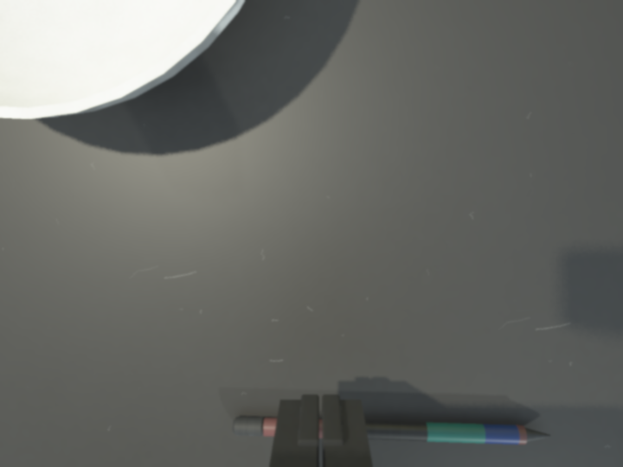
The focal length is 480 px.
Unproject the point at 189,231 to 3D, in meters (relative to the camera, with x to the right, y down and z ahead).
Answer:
(-0.050, -0.001, 0.196)

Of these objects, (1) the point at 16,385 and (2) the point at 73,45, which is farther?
(1) the point at 16,385

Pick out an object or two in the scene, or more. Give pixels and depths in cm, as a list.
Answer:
- pen (413, 431): 19.5 cm

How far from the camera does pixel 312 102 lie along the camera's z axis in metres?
0.186

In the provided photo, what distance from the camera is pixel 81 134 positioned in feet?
0.632

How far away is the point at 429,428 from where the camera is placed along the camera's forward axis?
195 millimetres

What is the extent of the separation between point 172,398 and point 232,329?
0.134 ft

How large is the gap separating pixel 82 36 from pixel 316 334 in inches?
5.78

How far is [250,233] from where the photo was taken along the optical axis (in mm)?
195

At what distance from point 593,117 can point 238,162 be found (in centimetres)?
13.7

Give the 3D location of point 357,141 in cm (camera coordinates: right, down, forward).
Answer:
(1.8, -3.6, 18.8)

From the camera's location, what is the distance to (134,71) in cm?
16.6

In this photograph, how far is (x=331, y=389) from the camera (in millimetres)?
202

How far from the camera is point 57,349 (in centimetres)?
20.5

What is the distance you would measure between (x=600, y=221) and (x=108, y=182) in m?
0.196

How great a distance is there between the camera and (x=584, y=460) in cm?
20.0
